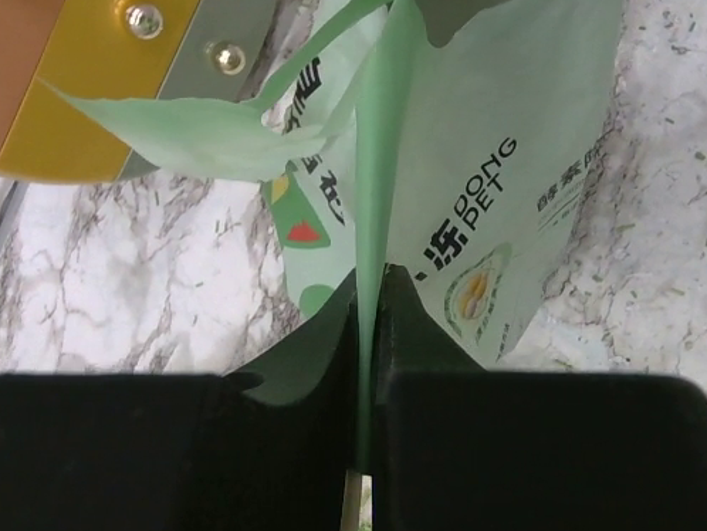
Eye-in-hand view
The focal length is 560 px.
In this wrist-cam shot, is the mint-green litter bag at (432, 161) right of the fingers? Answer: yes
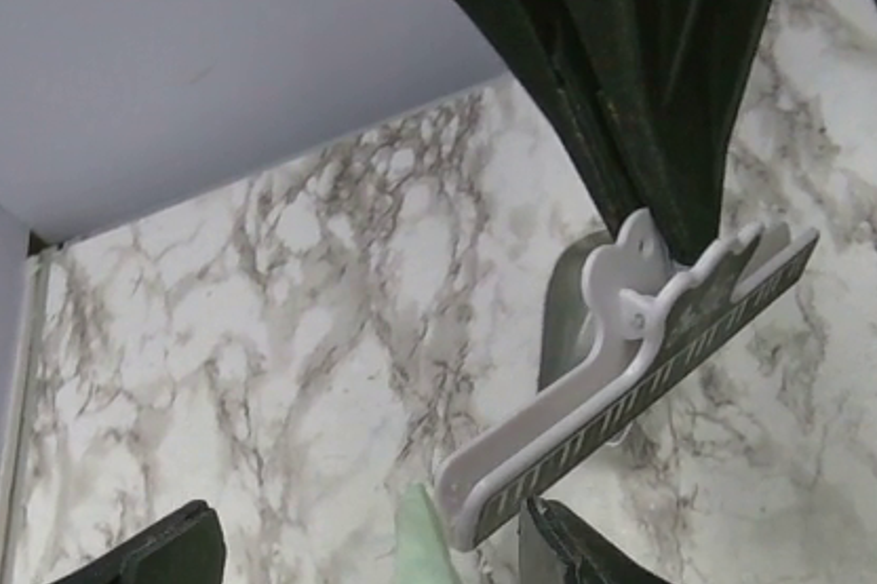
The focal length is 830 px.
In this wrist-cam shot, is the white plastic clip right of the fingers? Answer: yes
